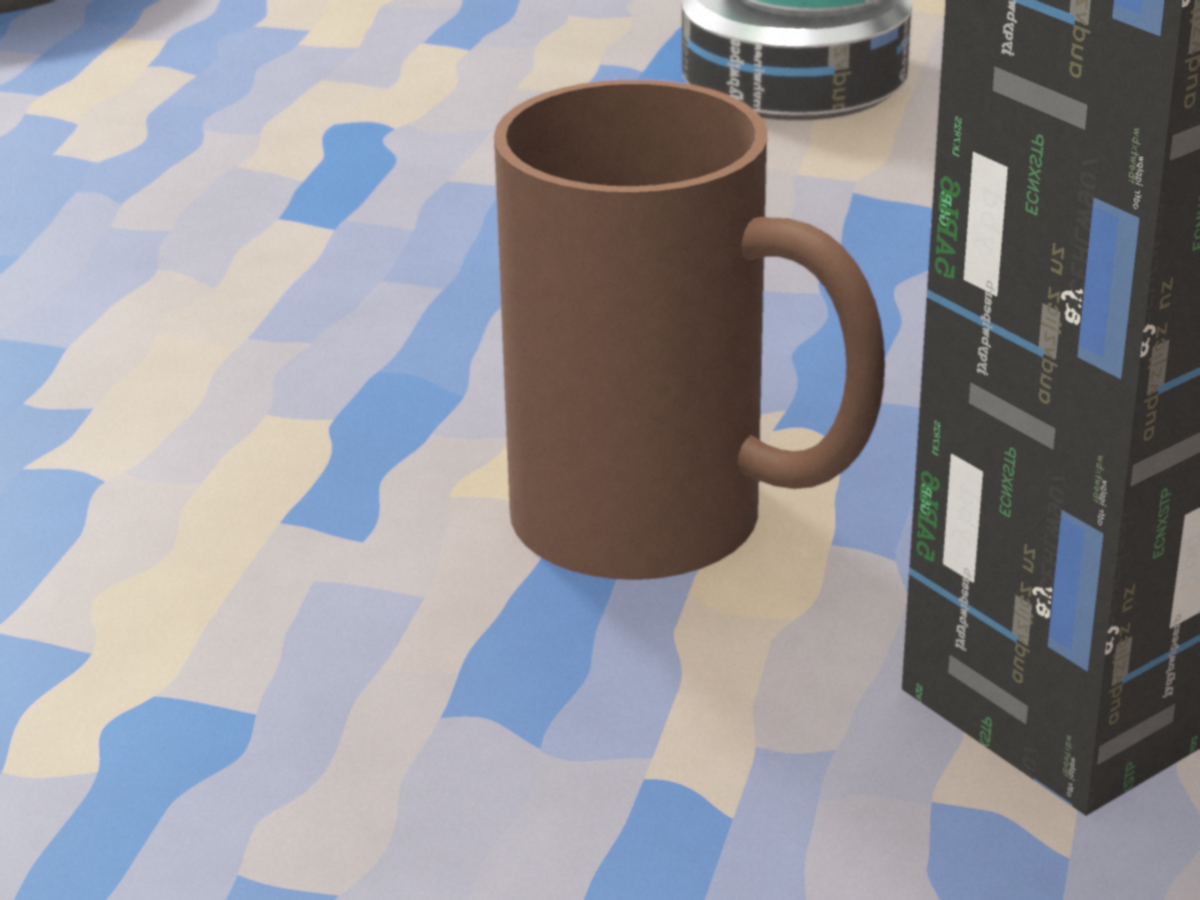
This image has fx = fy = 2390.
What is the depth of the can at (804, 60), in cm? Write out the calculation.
Actual span ~ 8.3 cm
Endpoints: (681, 60), (908, 60)
Span in pixels = 908 - 681 = 227 px
Distance = focal length * actual span / span in pixels = 2390 * 8.3 / 227 = 87.4 cm
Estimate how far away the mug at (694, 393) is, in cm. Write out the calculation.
Actual span ~ 12.6 cm
Endpoints: (682, 83), (702, 568)
Span in pixels = sqrt((702 - 682)**2 + (568 - 83)**2) = 485 px
Distance = focal length * actual span / span in pixels = 2390 * 12.6 / 485 = 62.1 cm
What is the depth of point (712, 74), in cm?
87.1
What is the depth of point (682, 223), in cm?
57.0
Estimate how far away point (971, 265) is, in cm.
50.7
